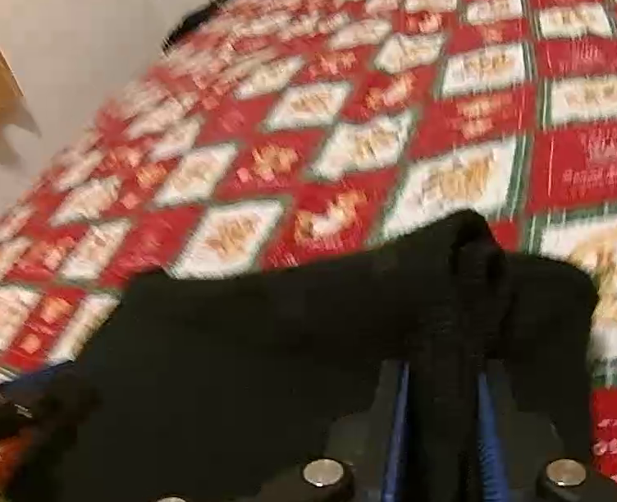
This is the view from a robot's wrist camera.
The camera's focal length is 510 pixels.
How much extra depth does point 170,36 have over point 143,103?
A. 119.6 in
B. 67.0 in
C. 37.5 in
-> C
Can you measure point 58,55 to point 143,103?
A. 48.1 in
B. 105.1 in
-> A
What's the camera's distance to point 484,122?
A. 13.3 in
B. 18.7 in
C. 9.5 in
-> A
How far away does point 58,55 sit from the point where this was shot?
A. 67.5 in
B. 31.6 in
C. 98.8 in
D. 46.2 in
-> A
What's the camera's distance to point 111,145?
A. 29.5 in
B. 8.9 in
C. 53.7 in
D. 16.2 in
-> A
Estimate the distance from the camera to point 257,186.
A. 16.8 in
B. 30.0 in
C. 53.4 in
D. 9.4 in
-> A
